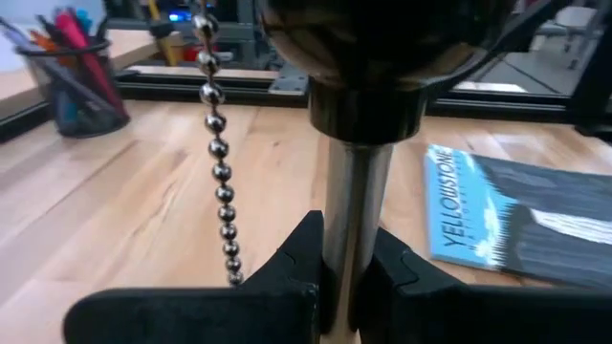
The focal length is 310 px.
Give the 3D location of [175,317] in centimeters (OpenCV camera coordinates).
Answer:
(-1.5, 1.7, 3.5)

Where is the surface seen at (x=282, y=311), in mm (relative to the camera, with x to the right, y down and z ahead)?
(-3, 16, 35)

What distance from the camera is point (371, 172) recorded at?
6.1cm

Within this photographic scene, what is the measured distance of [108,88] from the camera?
35.8 cm

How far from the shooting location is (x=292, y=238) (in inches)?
3.21

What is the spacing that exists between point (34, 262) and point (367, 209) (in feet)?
0.887

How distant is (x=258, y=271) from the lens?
65 millimetres

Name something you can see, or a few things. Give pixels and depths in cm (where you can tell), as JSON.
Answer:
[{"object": "metal stem", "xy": [349, 220], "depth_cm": 6.5}, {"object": "dark socket", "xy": [383, 28]}, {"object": "bead pull chain", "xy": [219, 163]}]

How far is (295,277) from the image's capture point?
0.202 ft

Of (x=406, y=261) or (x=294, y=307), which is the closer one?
(x=294, y=307)

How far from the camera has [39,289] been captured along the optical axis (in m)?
0.207

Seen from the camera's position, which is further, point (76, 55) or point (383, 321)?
point (76, 55)

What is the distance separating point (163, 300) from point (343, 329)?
57mm

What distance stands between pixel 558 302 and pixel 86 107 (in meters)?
0.428

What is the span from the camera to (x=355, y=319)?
3.11 inches

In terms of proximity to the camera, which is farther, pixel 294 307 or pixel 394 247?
pixel 394 247

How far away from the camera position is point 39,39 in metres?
0.305

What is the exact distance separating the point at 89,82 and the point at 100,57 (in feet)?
0.101
